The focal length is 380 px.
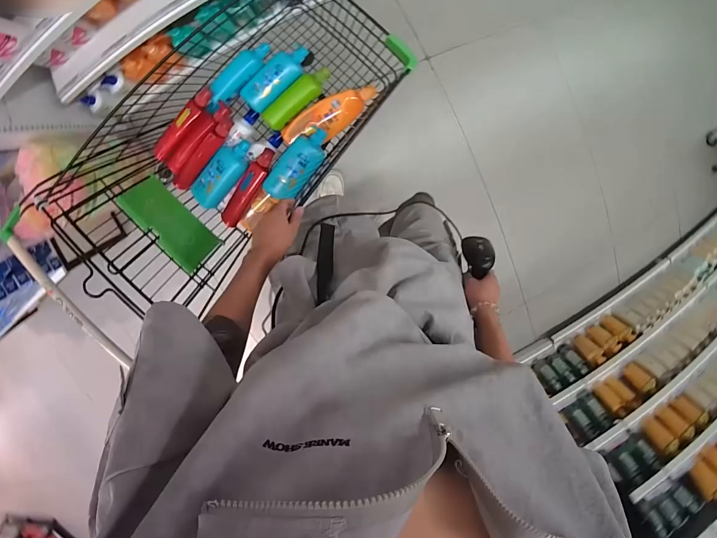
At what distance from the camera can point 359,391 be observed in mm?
319

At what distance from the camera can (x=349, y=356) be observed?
1.135 feet

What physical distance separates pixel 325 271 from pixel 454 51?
1.30m

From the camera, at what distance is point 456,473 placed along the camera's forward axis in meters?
0.23

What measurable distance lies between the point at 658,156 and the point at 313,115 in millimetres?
1892

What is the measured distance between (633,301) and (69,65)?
250.8 cm

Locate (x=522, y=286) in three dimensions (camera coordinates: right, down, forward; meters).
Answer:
(0.782, 0.089, 1.692)

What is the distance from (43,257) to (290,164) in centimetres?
87.8

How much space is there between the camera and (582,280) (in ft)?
5.55

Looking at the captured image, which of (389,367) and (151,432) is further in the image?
(389,367)

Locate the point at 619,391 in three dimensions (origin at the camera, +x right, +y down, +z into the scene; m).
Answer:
(1.120, 0.543, 1.285)

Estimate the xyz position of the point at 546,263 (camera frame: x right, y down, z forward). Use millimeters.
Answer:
(903, -15, 1662)

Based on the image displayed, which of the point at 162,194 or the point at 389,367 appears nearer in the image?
the point at 389,367

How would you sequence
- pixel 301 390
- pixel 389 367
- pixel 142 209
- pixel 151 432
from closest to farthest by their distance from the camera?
1. pixel 151 432
2. pixel 301 390
3. pixel 389 367
4. pixel 142 209

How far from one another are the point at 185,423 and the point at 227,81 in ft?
2.86

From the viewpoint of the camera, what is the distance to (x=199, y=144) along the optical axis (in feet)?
2.83

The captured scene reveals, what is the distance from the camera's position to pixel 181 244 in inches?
32.29

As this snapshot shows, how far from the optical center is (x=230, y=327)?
43.8 cm

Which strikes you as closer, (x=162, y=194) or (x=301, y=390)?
(x=301, y=390)

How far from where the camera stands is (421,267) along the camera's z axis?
50.3 cm

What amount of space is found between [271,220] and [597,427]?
4.891 feet

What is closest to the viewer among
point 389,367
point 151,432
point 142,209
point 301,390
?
point 151,432

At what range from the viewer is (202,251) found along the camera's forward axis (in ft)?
2.81
